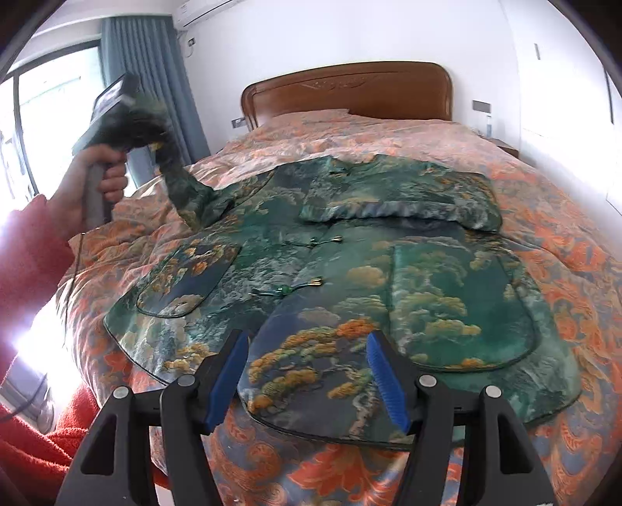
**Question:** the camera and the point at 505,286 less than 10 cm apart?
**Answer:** no

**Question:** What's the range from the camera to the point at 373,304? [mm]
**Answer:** 179 mm, roughly.

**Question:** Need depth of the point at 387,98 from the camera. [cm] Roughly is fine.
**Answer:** 139 cm or so.

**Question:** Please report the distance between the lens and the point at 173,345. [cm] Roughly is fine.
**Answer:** About 19 cm.

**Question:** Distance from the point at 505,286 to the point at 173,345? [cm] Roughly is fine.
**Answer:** Roughly 32 cm in a straight line.

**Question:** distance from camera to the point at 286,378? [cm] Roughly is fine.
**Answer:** It's 14 cm away.

